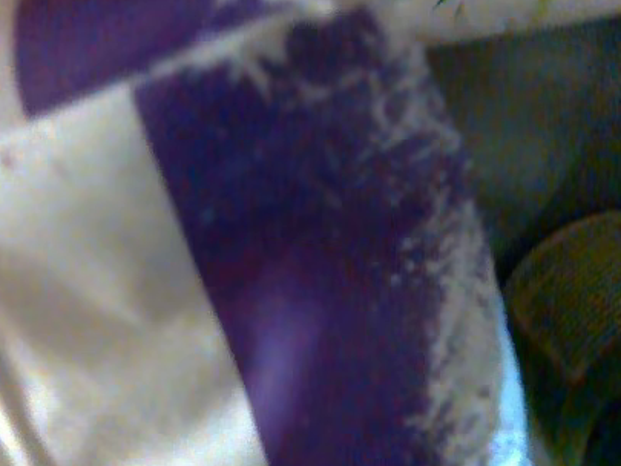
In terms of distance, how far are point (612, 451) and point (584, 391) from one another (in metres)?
0.010

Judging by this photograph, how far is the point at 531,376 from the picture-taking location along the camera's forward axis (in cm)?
10.7

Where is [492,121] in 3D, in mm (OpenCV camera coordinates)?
(47, -29, 135)

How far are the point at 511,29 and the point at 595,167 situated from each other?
2.02 inches

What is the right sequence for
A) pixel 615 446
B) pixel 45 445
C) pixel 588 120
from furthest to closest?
pixel 588 120 > pixel 615 446 > pixel 45 445

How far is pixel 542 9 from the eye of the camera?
0.313 ft

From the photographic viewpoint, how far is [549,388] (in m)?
0.101

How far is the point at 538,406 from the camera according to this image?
103 mm

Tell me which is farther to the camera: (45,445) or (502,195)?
(502,195)

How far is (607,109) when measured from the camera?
0.132m

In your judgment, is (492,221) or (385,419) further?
(492,221)

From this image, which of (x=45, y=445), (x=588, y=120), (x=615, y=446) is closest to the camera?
(x=45, y=445)

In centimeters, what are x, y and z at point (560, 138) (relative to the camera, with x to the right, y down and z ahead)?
(6.3, -2.4, 13.5)

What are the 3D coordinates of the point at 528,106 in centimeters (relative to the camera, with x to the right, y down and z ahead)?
(5.5, -3.2, 13.3)

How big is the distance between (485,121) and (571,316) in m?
0.055

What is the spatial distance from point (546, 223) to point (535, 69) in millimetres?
40

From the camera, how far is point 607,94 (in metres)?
0.131

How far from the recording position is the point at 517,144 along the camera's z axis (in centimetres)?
13.6

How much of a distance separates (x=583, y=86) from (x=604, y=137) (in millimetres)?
14

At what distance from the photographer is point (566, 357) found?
0.328 feet

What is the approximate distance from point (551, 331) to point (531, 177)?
4.7 cm

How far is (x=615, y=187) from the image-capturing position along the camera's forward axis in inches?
5.38
